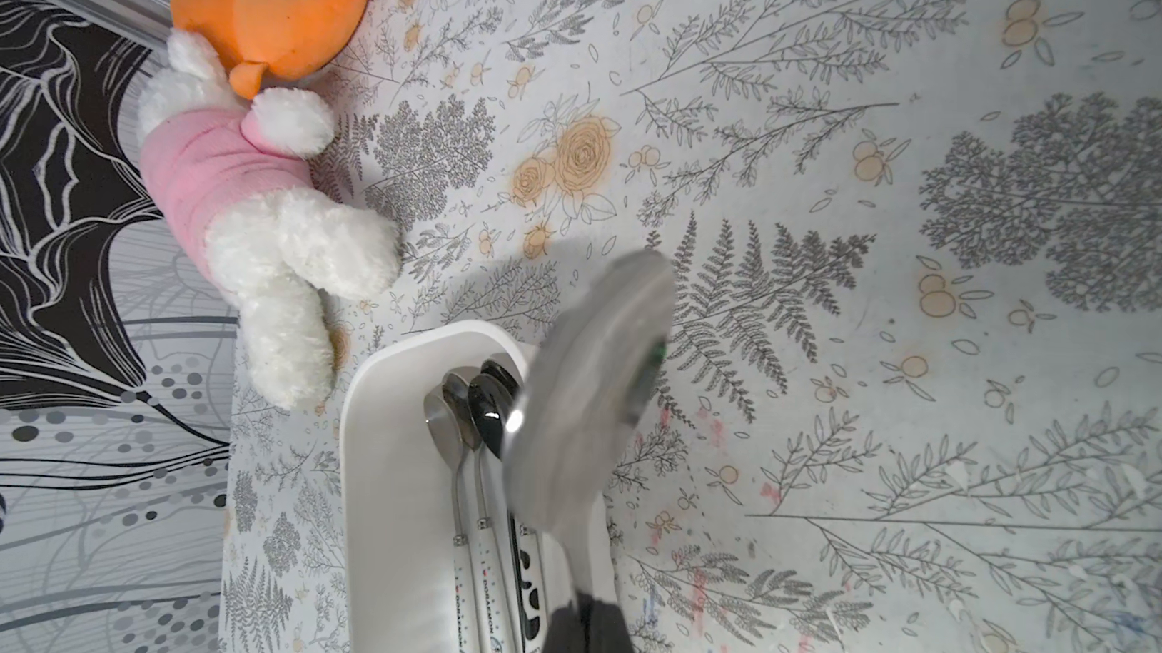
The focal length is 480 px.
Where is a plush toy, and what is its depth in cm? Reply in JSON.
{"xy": [275, 27], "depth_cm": 40.7}
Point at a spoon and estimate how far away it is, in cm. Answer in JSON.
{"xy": [442, 425], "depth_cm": 32.5}
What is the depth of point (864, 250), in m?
0.20
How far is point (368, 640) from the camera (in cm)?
28.6
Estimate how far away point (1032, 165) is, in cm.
17.3
